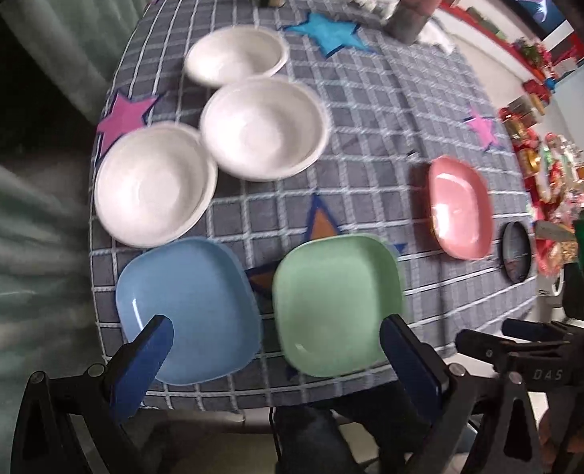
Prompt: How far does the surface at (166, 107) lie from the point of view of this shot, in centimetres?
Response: 28.5

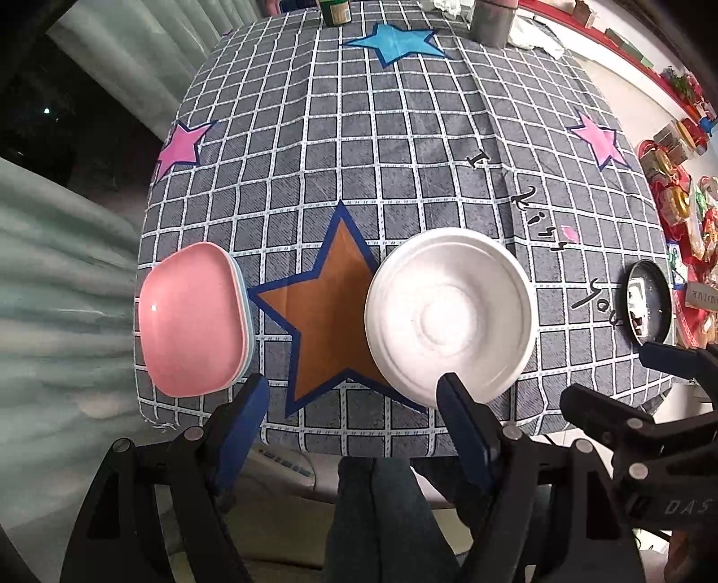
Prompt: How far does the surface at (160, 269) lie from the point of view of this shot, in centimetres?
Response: 28.0

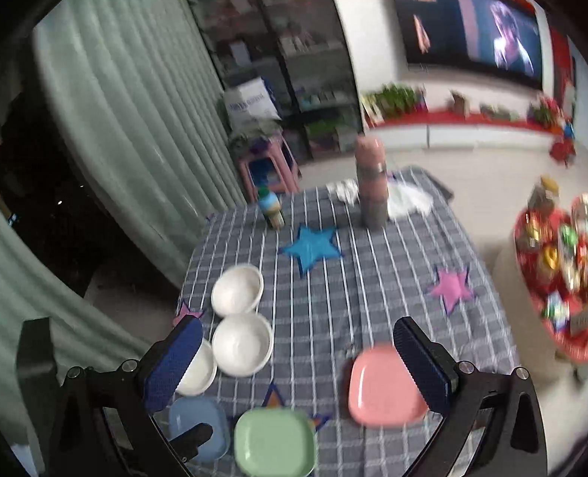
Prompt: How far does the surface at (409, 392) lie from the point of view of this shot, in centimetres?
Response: 28.5

